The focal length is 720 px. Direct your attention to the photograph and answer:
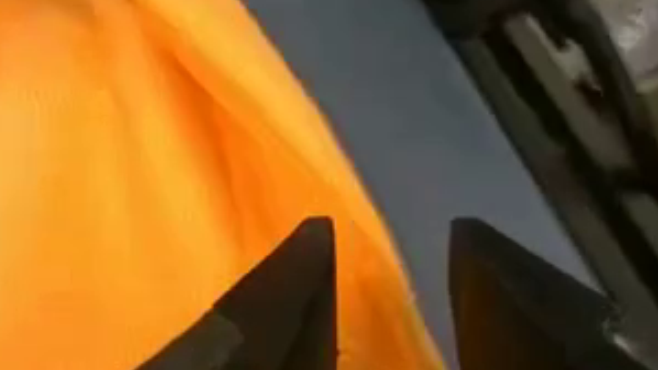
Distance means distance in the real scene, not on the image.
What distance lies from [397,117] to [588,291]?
8.5 cm

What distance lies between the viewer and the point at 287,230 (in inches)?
5.86

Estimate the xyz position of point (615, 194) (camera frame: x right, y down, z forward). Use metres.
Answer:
(0.059, 0.002, 0.147)

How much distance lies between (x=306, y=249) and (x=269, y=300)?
0.02 meters

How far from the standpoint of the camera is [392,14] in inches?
6.73

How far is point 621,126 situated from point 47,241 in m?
0.12

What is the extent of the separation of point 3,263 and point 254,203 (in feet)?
0.18

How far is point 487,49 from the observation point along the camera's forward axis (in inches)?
6.45

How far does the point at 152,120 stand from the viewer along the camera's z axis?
160mm

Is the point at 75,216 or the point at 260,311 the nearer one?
the point at 260,311

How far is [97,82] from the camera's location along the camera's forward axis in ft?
0.54

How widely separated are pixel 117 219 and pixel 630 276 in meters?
0.11

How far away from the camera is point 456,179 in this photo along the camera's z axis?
0.15 meters

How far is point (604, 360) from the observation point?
0.07 meters

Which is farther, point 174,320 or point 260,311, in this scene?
point 174,320

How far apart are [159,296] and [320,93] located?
2.23 inches

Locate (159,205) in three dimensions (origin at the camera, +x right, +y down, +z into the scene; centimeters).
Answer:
(-3.6, 0.4, 15.3)

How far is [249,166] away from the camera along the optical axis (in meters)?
0.15

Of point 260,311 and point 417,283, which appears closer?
point 260,311

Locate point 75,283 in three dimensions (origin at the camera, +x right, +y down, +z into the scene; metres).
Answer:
(-0.052, 0.020, 0.148)

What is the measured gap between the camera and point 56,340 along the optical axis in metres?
0.14
